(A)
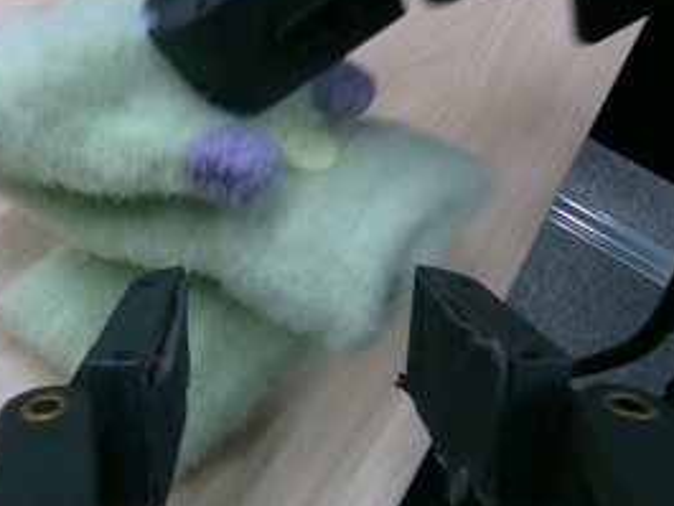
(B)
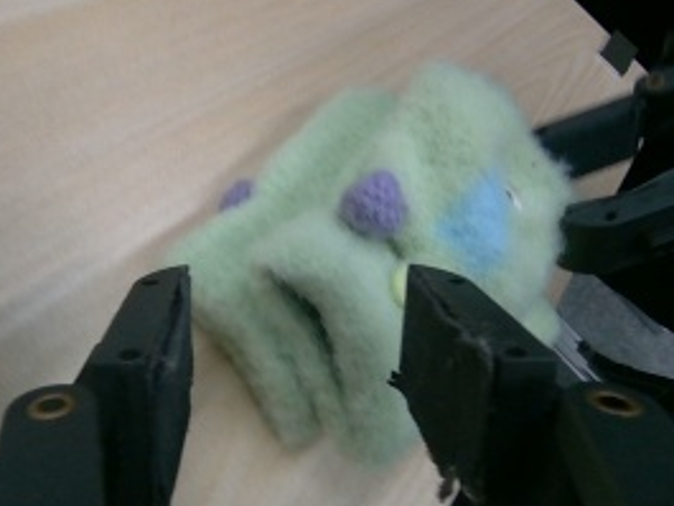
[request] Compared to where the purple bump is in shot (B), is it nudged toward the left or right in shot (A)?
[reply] left
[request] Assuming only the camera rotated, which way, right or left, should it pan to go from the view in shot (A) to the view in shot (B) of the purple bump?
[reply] left
